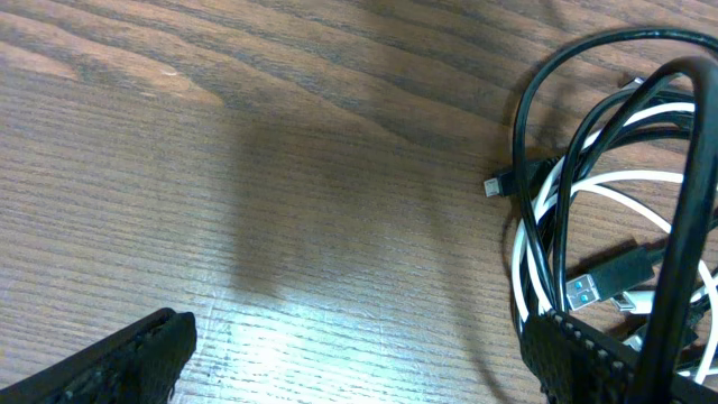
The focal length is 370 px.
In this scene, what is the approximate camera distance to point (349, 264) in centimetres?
15.5

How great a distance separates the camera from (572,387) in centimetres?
8.1

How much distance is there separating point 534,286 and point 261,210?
117mm

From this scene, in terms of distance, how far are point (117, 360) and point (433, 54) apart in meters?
0.149

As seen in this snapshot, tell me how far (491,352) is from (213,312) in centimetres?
12.1

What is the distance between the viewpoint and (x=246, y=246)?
0.153 meters

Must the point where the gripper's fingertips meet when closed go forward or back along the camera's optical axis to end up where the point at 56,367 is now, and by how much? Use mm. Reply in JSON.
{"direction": "back", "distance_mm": 32}

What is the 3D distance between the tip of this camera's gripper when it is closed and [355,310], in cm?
6.2

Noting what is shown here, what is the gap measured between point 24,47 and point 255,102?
0.095m

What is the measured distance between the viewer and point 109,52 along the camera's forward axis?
14.9 cm

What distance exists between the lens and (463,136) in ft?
0.515

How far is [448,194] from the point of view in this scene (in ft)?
0.515

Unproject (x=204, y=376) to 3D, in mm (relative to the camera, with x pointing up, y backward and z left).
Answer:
(-74, -153, 67)

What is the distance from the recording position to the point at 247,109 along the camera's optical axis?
0.152m

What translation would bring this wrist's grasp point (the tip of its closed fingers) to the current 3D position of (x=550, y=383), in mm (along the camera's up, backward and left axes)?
(-11, 5, -48)

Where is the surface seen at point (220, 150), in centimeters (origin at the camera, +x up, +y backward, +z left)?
(2.1, -15.2, 5.9)

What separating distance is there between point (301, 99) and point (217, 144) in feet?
0.130

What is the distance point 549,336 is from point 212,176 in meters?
0.133

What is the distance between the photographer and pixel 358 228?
0.155 metres

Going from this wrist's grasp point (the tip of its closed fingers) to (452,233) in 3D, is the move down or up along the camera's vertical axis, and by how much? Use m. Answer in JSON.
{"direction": "up", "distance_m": 0.020}

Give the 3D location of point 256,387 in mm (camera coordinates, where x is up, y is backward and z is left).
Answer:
(-79, -154, 45)

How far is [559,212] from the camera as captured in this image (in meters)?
0.148
